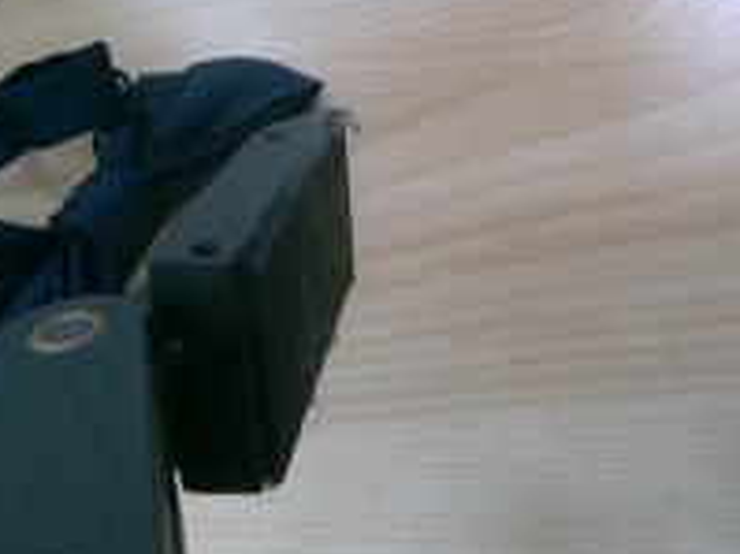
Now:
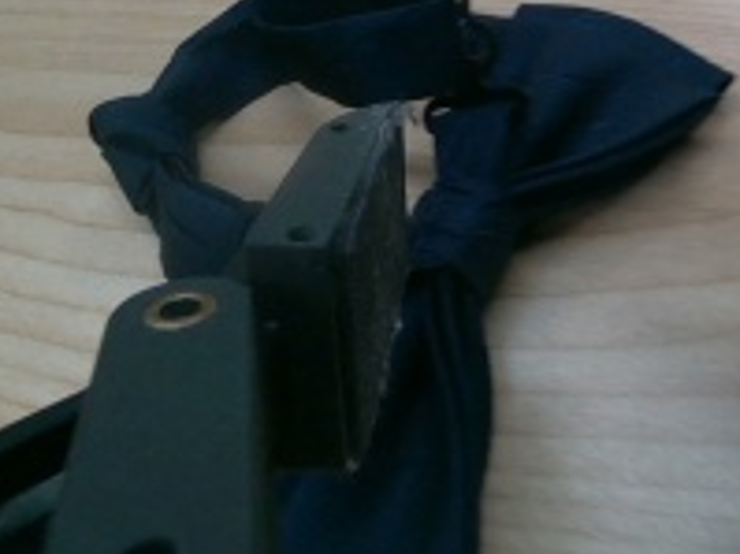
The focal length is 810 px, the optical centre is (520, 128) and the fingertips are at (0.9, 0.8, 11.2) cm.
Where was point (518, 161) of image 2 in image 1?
[147, 156]
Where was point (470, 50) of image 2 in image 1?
[118, 92]
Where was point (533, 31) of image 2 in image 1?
[186, 76]
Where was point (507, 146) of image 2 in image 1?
[134, 148]
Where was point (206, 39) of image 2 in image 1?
out of view
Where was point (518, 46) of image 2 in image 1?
[167, 86]
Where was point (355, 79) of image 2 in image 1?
[44, 131]
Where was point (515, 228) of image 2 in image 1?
[148, 201]
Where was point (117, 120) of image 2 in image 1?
out of view
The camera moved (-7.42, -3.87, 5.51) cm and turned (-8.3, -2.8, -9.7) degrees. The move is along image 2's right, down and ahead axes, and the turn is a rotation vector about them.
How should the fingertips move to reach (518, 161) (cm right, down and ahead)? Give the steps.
Match in image 1: (147, 156)
Lens distortion: small
Without the rotation = (147, 156) rotated by (8.3, 2.8, 9.7) degrees = (201, -20)
Shift in x = 201 - 518 = -317 px
Pixels from centre = 201 - 520 = -319 px
Depth = (focal length * move right - pixels from centre * move ahead) / shift = (810 * (-7.42) - (-319) * 5.51) / (-317) = (-6010.2 - (-1757.69)) / (-317) = -4252.51 / (-317) = 13.4 cm
Right of the camera = (x - centre x) * depth / focal length = (518 - 520) * 13.4 / 810 = 0.0 cm
Down from the camera = (y - centre y) * depth / focal length = (161 - 128) * 13.4 / 810 = 0.5 cm
From the fingertips = (right, down, depth) - fingertips = (0.0, 0.5, 13.4) - (0.9, 0.8, 11.2) = (-0.9, -0.3, 2.2) cm
Between the fingers? no
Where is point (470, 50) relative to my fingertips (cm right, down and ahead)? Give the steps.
Match in image 1: (118, 92)
Lens distortion: small
Without the rotation = (118, 92) rotated by (8.3, 2.8, 9.7) degrees = (179, -89)
Shift in x = 179 - 470 = -291 px
Pixels from centre = 179 - 520 = -341 px
Depth = (focal length * move right - pixels from centre * move ahead) / shift = (810 * (-7.42) - (-341) * 5.51) / (-291) = (-6010.2 - (-1878.91)) / (-291) = -4131.29 / (-291) = 14.2 cm
Right of the camera = (x - centre x) * depth / focal length = (470 - 520) * 14.2 / 810 = -0.9 cm
Down from the camera = (y - centre y) * depth / focal length = (50 - 128) * 14.2 / 810 = -1.4 cm
From the fingertips = (right, down, depth) - fingertips = (-0.9, -1.4, 14.2) - (0.9, 0.8, 11.2) = (-1.8, -2.2, 3.0) cm
Between the fingers? no
